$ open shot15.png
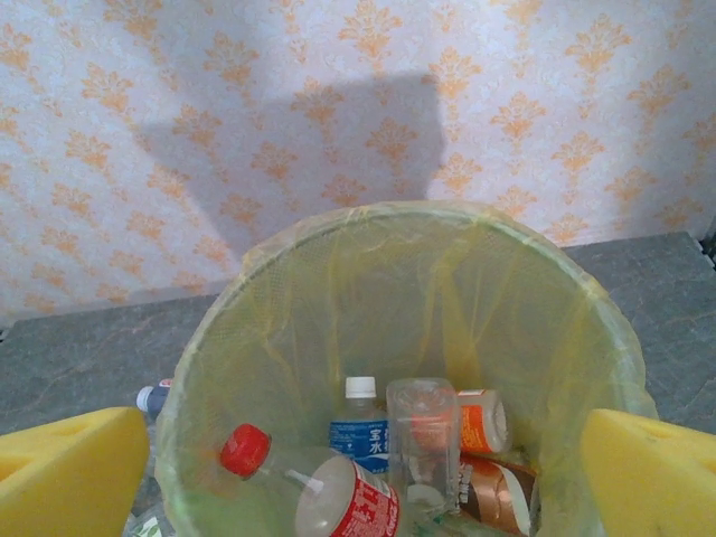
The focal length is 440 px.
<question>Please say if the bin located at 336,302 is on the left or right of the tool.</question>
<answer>left</answer>
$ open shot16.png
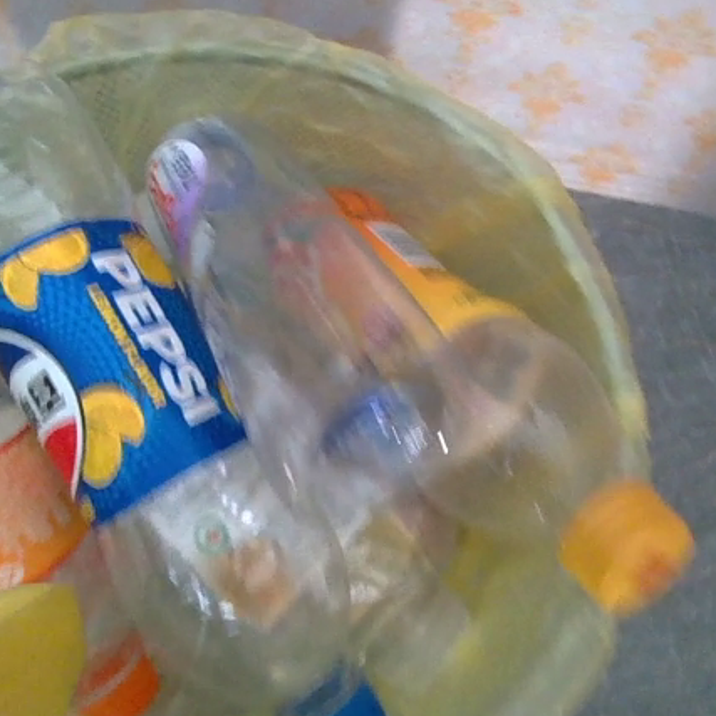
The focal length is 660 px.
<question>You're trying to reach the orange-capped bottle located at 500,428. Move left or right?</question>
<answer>right</answer>
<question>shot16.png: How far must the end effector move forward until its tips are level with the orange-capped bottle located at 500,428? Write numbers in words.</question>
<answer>ninety-two millimetres</answer>
